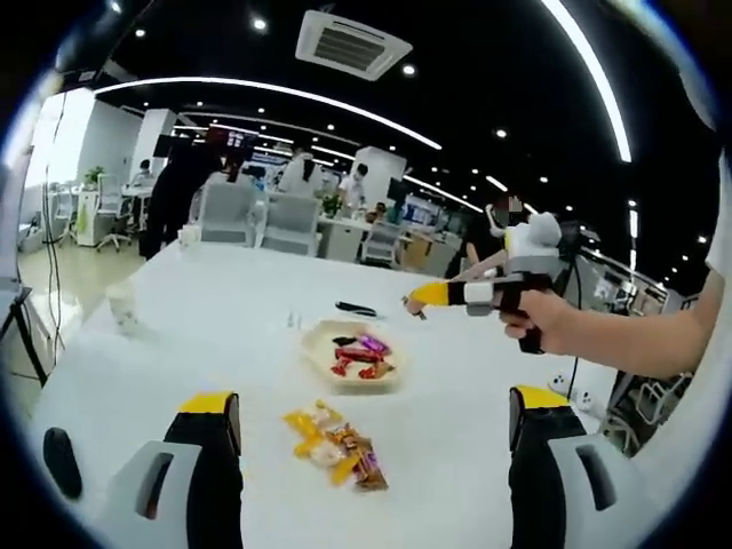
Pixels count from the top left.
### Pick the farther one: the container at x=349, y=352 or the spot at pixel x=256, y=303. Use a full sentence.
Seen from the camera, of the container at x=349, y=352 and the spot at pixel x=256, y=303 the further one is the spot at pixel x=256, y=303.

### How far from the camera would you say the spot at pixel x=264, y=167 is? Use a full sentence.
From where the picture was taken, the spot at pixel x=264, y=167 is about 5366 millimetres away.

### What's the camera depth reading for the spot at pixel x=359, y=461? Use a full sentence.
In this image, the depth of the spot at pixel x=359, y=461 is roughly 237 millimetres.

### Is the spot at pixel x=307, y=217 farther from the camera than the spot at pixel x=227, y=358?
yep

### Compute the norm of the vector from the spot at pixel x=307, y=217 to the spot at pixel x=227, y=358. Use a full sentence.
The actual distance between the spot at pixel x=307, y=217 and the spot at pixel x=227, y=358 is close to 1590 millimetres.

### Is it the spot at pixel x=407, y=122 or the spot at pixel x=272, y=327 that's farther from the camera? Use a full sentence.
From the camera's viewpoint, the farther of the spot at pixel x=407, y=122 and the spot at pixel x=272, y=327 is the spot at pixel x=407, y=122.

